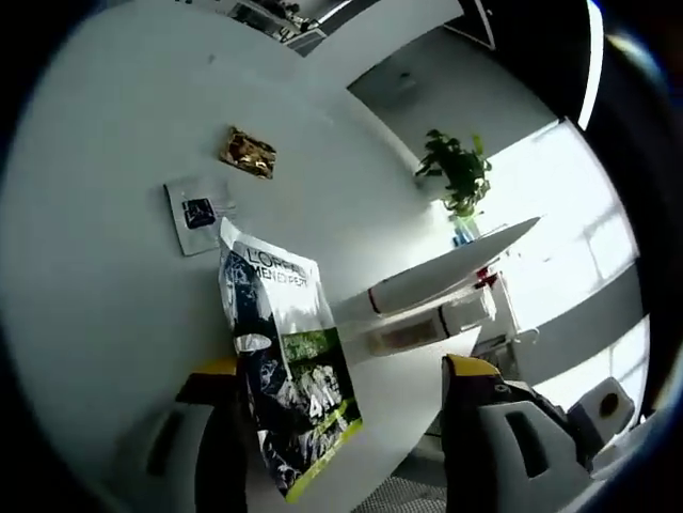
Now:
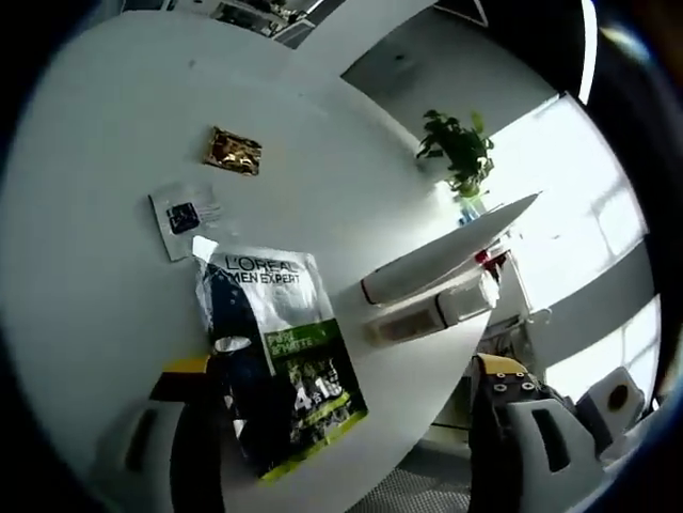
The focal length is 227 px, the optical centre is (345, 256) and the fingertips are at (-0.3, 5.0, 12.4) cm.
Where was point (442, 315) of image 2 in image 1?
[445, 325]
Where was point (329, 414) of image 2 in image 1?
[334, 422]
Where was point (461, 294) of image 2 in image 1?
[463, 306]
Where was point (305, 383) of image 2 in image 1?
[315, 389]
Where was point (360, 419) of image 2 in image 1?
[357, 428]
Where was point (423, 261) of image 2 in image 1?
[429, 274]
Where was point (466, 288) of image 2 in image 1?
[467, 301]
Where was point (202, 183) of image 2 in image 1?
[218, 180]
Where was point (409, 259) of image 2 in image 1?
[416, 271]
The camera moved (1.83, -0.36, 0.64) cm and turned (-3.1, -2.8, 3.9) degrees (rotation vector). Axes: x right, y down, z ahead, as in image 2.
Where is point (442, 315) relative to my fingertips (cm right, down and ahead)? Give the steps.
In image 1: (445, 325)
Lens distortion: too large to triangulate
Estimated depth ≈ 16.2 cm
Right of the camera ≈ 7.6 cm
Down from the camera ≈ 4.7 cm
Offset = (right, down, depth) - fingertips = (7.6, 4.7, 16.2) - (-0.3, 5.0, 12.4) = (7.9, -0.3, 3.8) cm
Would closing now pinch that exact spot? no
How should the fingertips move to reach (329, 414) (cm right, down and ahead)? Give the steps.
In image 1: (334, 422)
Lens distortion: too large to triangulate
Estimated depth ≈ 14.3 cm
Right of the camera ≈ -1.3 cm
Down from the camera ≈ 12.1 cm
Offset = (right, down, depth) - fingertips = (-1.3, 12.1, 14.3) - (-0.3, 5.0, 12.4) = (-1.0, 7.1, 1.9) cm
Would closing now pinch that exact spot? no
